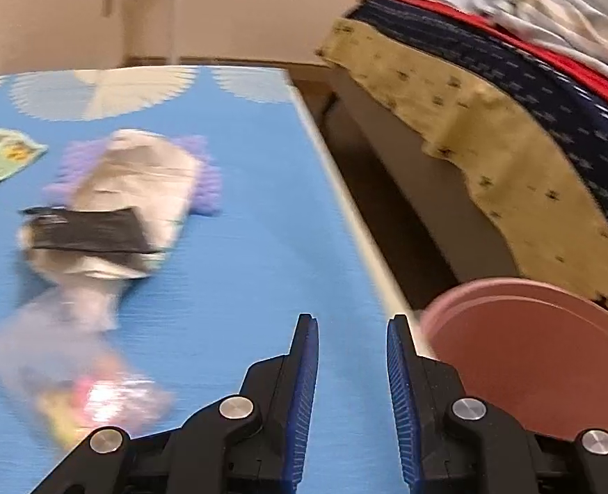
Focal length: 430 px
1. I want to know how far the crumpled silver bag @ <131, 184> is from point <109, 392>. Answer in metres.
About 0.161 metres, straight-line.
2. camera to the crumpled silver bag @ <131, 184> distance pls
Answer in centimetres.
The camera is 29.1 centimetres from the crumpled silver bag @ <131, 184>.
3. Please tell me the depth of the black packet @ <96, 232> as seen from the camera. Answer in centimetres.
Its depth is about 23.0 centimetres.
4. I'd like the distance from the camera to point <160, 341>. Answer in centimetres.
Depth: 21.5 centimetres.
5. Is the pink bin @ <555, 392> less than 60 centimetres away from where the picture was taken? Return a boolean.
True
